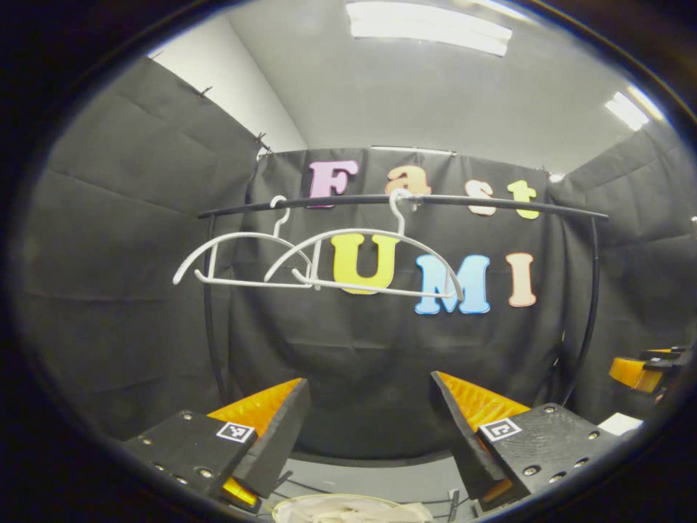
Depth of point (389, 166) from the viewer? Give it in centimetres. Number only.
107.6

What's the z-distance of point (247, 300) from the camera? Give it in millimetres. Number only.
1010

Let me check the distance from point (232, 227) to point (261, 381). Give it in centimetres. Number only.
89.5

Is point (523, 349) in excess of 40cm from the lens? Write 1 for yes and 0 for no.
1

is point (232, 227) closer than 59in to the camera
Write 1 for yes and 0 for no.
1

